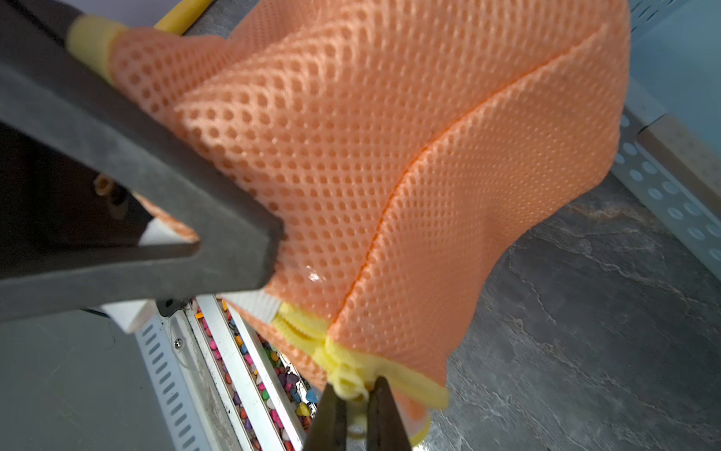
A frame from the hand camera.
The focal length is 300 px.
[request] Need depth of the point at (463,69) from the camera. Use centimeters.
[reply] around 7.5 centimeters
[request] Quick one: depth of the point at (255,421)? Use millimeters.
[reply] around 278 millimeters
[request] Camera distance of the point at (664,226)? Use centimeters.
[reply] around 20.9 centimeters
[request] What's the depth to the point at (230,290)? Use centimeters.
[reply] around 6.4 centimeters
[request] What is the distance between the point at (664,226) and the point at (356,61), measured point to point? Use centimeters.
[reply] around 25.7 centimeters
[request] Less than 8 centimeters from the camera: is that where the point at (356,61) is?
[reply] yes
